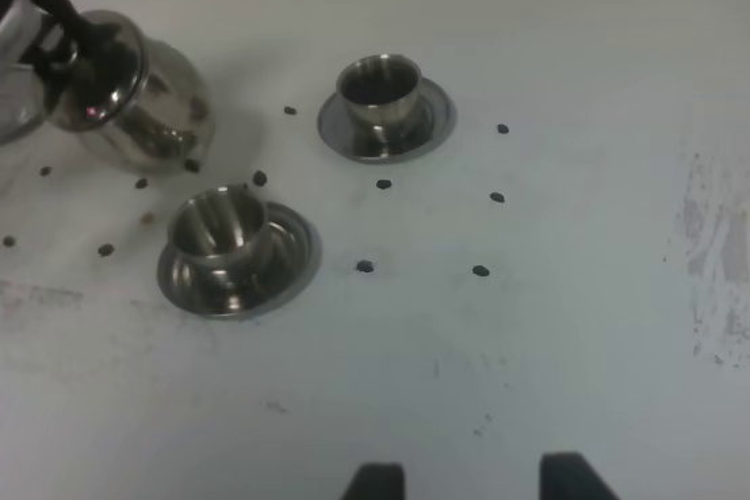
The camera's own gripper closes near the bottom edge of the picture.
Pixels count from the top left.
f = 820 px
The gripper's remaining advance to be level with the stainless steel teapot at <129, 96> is 34.6 cm.
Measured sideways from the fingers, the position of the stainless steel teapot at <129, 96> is 15.3 cm to the left.
